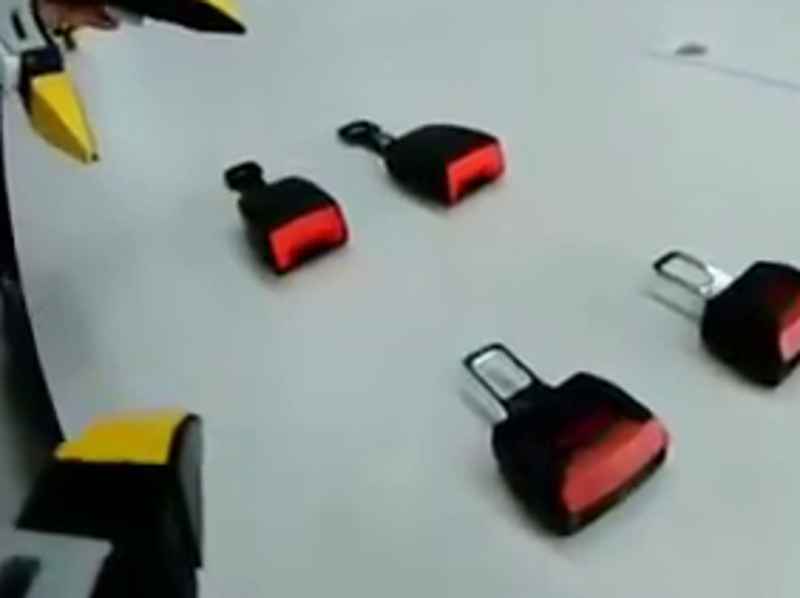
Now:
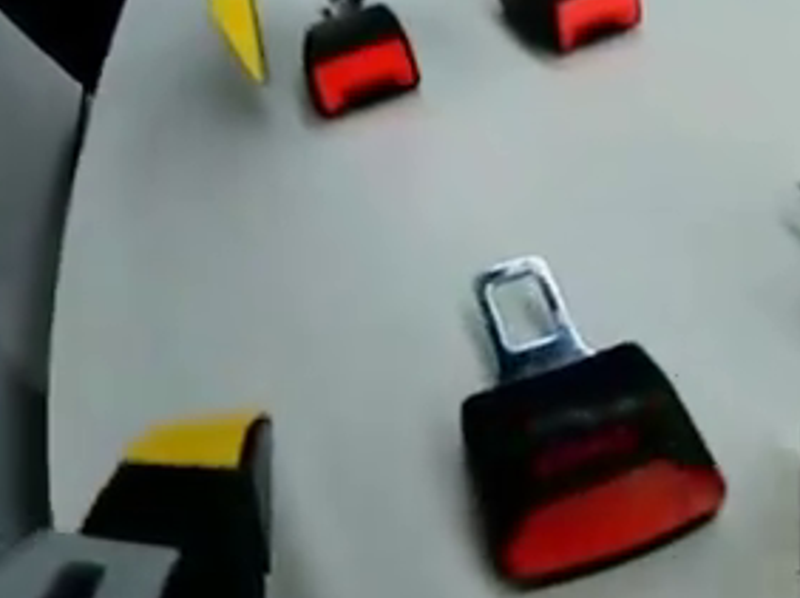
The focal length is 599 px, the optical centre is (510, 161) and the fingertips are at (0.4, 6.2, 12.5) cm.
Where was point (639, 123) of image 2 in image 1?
[524, 245]
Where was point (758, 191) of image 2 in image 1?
[620, 275]
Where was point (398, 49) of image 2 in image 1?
[331, 214]
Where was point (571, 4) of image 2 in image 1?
[455, 166]
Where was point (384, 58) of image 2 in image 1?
[320, 222]
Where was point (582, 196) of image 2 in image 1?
[504, 300]
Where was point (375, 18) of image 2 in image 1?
[297, 189]
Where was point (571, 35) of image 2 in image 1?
[457, 189]
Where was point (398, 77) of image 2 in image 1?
[331, 236]
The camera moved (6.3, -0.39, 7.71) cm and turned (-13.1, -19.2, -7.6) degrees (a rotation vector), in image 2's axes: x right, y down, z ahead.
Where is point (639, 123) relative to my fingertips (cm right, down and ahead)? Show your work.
In image 1: (524, 245)
Lens distortion: small
With the camera's turn undone = (524, 245) rotated by (13.1, 19.2, 7.6) degrees = (731, 123)
Shift in x = 731 − 639 = 92 px
Pixels from centre = 731 − 510 = 221 px
Depth = (focal length × move right − pixels from centre × move ahead) / shift = (599 × 6.3 − 221 × 7.71) / 92 = (3773.7 − 1703.91) / 92 = 2069.79 / 92 = 22.5 cm
Right of the camera = (x − centre x) × depth / focal length = (639 − 510) × 22.5 / 599 = 4.8 cm
Down from the camera = (y − centre y) × depth / focal length = (123 − 161) × 22.5 / 599 = -1.4 cm
Offset = (right, down, depth) − fingertips = (4.8, -1.4, 22.5) − (0.4, 6.2, 12.5) = (4.4, -7.6, 10.0) cm
Is that point where the fingertips would close? no
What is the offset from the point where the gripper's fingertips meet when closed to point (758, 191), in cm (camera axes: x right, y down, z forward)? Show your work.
In image 1: (620, 275)
Lens distortion: too large to triangulate
Depth by eye ≈ 19.1 cm
Right of the camera ≈ 8.4 cm
Down from the camera ≈ 1.0 cm
Offset = (right, down, depth) − fingertips = (8.4, 1.0, 19.1) − (0.4, 6.2, 12.5) = (8.0, -5.2, 6.6) cm
Is that point where the fingertips would close? no
